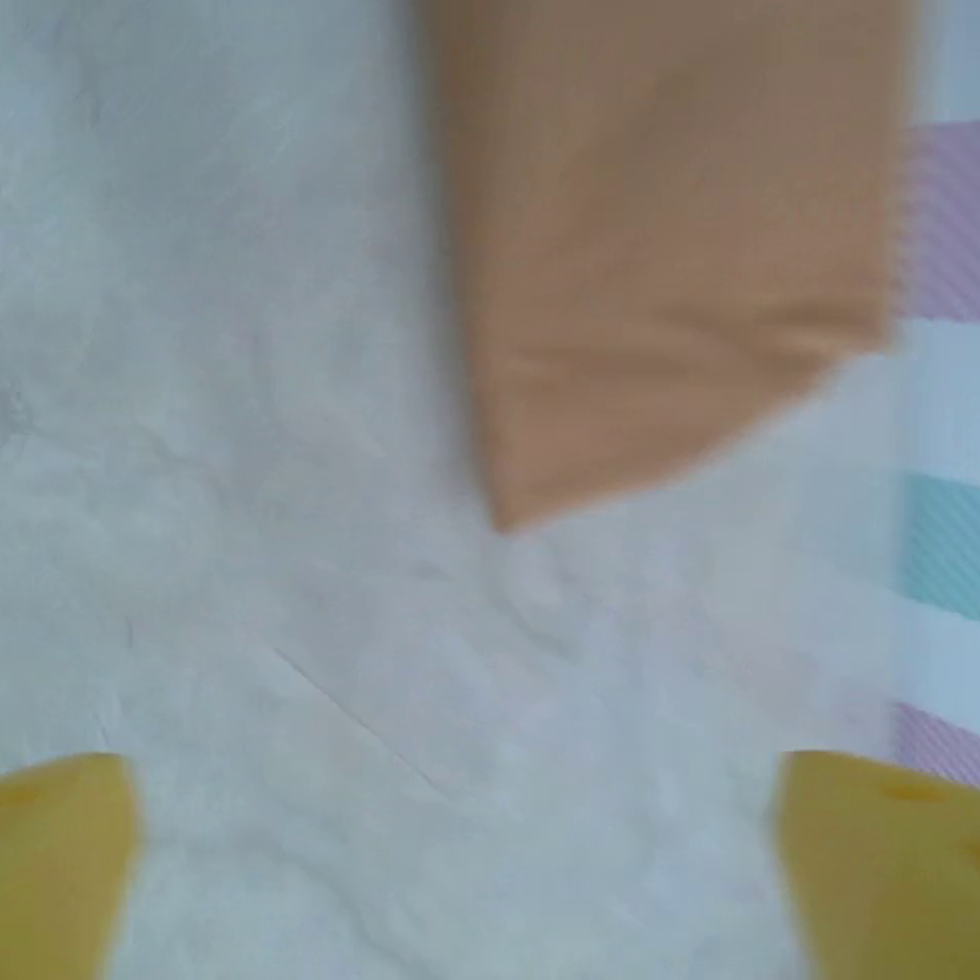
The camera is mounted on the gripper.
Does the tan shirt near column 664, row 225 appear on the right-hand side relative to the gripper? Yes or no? Yes
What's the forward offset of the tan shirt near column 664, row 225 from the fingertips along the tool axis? Around 19 centimetres
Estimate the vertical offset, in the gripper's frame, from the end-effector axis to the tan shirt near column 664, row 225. Up 4 centimetres
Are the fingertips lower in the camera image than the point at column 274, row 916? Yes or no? No
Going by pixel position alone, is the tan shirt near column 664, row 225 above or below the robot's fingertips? Above
